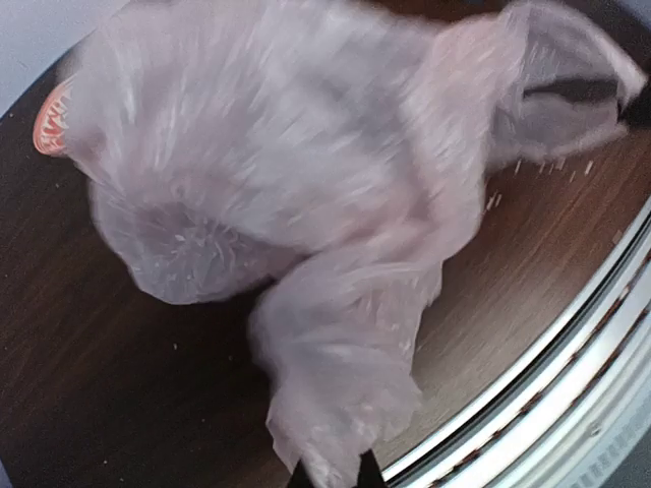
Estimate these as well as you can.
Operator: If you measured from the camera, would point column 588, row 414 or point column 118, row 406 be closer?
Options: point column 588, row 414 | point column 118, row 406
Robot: point column 588, row 414
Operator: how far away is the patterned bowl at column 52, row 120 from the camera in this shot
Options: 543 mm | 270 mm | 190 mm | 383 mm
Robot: 270 mm
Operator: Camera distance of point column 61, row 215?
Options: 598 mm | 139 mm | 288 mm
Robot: 288 mm
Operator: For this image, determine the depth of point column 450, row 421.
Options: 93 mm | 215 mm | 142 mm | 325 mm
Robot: 215 mm
